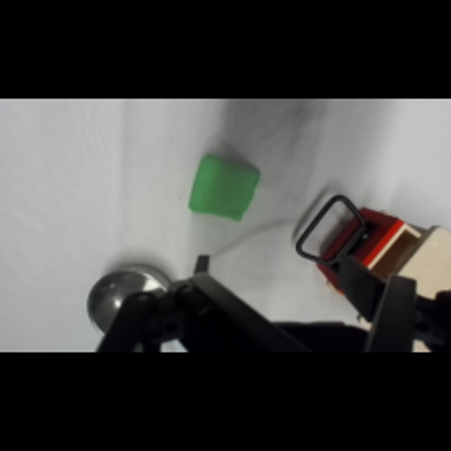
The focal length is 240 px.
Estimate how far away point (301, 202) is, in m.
0.391
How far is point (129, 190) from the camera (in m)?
0.382
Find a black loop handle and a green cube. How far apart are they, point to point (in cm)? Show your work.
Black loop handle: pixel (363, 228), depth ≈ 36.1 cm
Green cube: pixel (222, 188), depth ≈ 33.9 cm
Difference across the image ≈ 21.6 cm
Depth difference = 36.1 - 33.9 = 2.2 cm
Total distance = sqrt(difference across the image^2 + depth difference^2) = sqrt(21.6^2 + 2.2^2) = 21.7 cm
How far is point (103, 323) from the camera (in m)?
0.401
